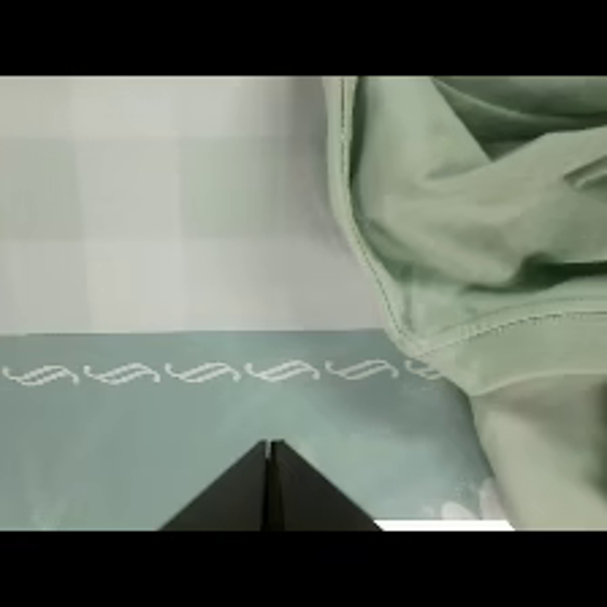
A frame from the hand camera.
### how far is the spot at pixel (63, 315) from the spot at pixel (378, 499) in real life
(in centimeters)
18 cm.

### Estimate depth: the spot at pixel (63, 315). (in centimeters)
28 cm.

### How far are the spot at pixel (424, 315) and the spot at pixel (372, 98) from each other? (in centimeters)
9 cm.

### Distance from the spot at pixel (489, 478) to the spot at pixel (483, 348)? (in centimeters)
8 cm.

### What is the distance between the camera and the spot at pixel (513, 93)? (in centimeters)
26 cm.

### How far away from the viewer does the spot at pixel (483, 348) sit? (in centimeters)
28 cm.

